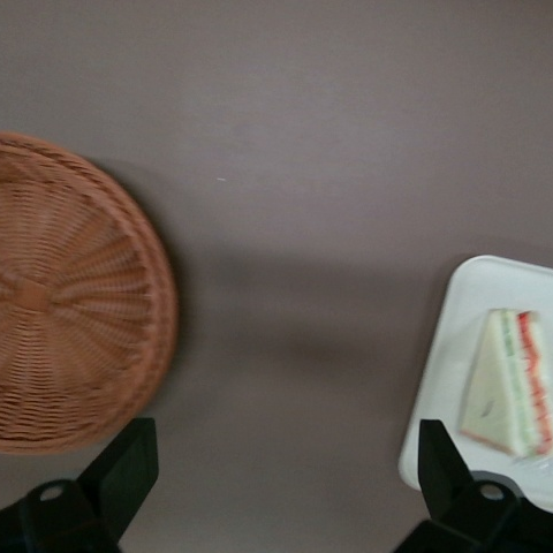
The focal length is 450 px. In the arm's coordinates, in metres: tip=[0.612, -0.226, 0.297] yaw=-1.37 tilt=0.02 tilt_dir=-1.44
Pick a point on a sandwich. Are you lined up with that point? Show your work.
Sandwich: at (510, 385)
Spot straight below the gripper: (305, 286)
Error right in the picture ≈ 0.184 m
Error up in the picture ≈ -0.082 m
Picture right, in the arm's axes = (cos(yaw), sin(yaw)) = (cos(-1.37), sin(-1.37)) = (0.199, -0.980)
Picture up, in the arm's axes = (-sin(yaw), cos(yaw)) = (0.980, 0.199)
Move = error right × picture right + error up × picture up = 0.184 × (0.199, -0.980) + (-0.082) × (0.980, 0.199) = (-0.044, -0.197) m
Goal = tip + move = (0.612, -0.226) + (-0.044, -0.197) = (0.568, -0.423) m
Distance to move = √((-0.044)² + (-0.197)²) = 0.202 m
Lined up (within 0.02 m)? 0.202 ≥ 0.02, so no
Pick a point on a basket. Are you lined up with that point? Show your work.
Basket: at (46, 288)
Spot straight below the gripper: (305, 286)
Error right in the picture ≈ -0.252 m
Error up in the picture ≈ 0.004 m
Picture right, in the arm's axes = (cos(yaw), sin(yaw)) = (cos(-1.37), sin(-1.37)) = (0.199, -0.980)
Picture up, in the arm's axes = (-sin(yaw), cos(yaw)) = (0.980, 0.199)
Move = error right × picture right + error up × picture up = -0.252 × (0.199, -0.980) + 0.004 × (0.980, 0.199) = (-0.046, 0.248) m
Goal = tip + move = (0.612, -0.226) + (-0.046, 0.248) = (0.566, 0.022) m
Distance to move = √((-0.046)² + 0.248²) = 0.252 m
Lined up (within 0.02 m)? 0.252 ≥ 0.02, so no
